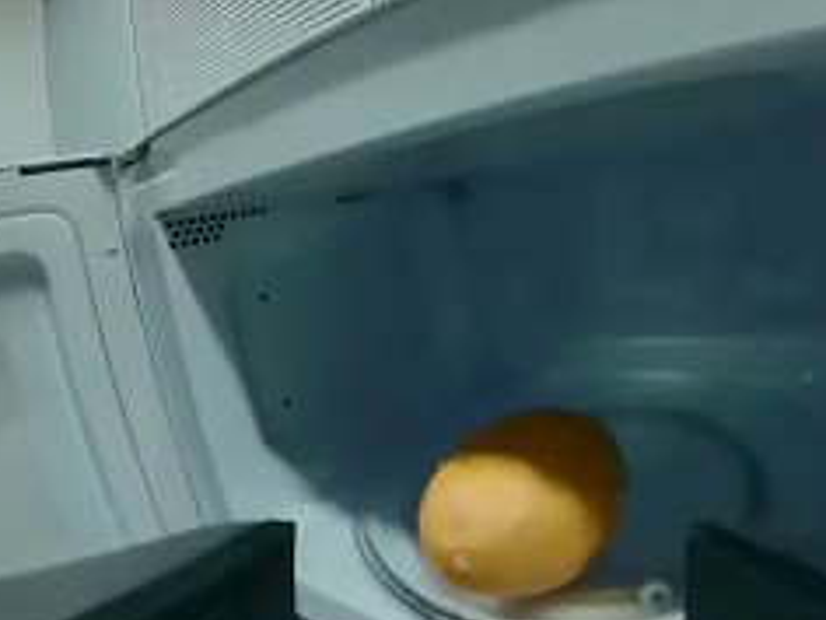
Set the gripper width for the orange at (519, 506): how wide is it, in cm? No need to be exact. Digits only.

7

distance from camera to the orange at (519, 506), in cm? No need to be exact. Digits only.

17

